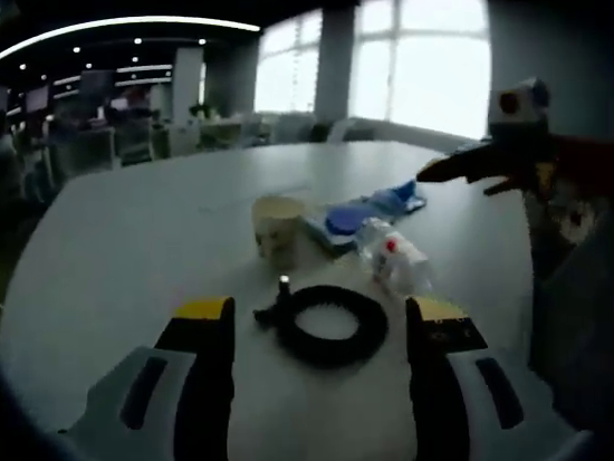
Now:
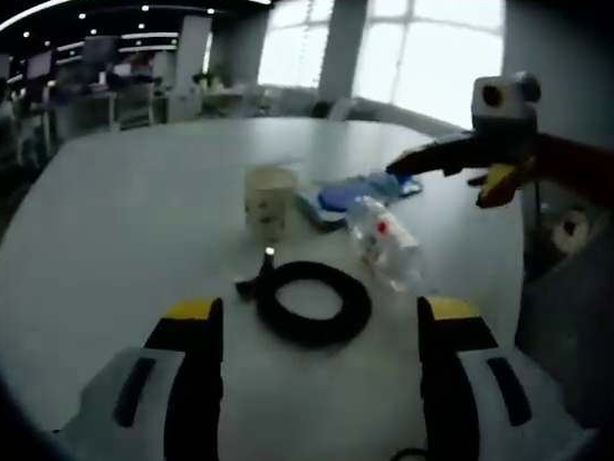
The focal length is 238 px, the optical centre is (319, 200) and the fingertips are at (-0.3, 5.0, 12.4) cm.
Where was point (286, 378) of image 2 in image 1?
[308, 398]
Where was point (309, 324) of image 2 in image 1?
[327, 344]
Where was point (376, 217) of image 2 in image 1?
[384, 236]
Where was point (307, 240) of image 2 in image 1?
[319, 266]
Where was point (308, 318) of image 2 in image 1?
[326, 339]
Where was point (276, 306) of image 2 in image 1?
[296, 331]
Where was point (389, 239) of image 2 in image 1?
[398, 256]
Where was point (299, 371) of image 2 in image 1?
[317, 390]
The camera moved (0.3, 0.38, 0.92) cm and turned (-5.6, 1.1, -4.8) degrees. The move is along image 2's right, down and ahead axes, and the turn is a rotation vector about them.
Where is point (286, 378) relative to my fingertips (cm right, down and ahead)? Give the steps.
Same point in image 1: (308, 398)
Lens distortion: too large to triangulate
Depth ≈ 14.2 cm
Right of the camera ≈ -2.5 cm
Down from the camera ≈ 13.6 cm
Offset = (right, down, depth) - fingertips = (-2.5, 13.6, 14.2) - (-0.3, 5.0, 12.4) = (-2.2, 8.6, 1.8) cm
Between the fingers? no
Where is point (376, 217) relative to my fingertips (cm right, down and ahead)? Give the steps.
Same point in image 1: (384, 236)
Lens distortion: small
Corrected for the turn = (384, 236) rotated by (5.6, -1.1, 4.8) degrees = (376, 217)
Parallax in x = 376 - 376 = 0 px, too small to triangulate
Depth ≈ 29.0 cm
Right of the camera ≈ 7.2 cm
Down from the camera ≈ 2.0 cm
Offset = (right, down, depth) - fingertips = (7.2, 2.0, 29.0) - (-0.3, 5.0, 12.4) = (7.5, -3.0, 16.6) cm
Between the fingers? no
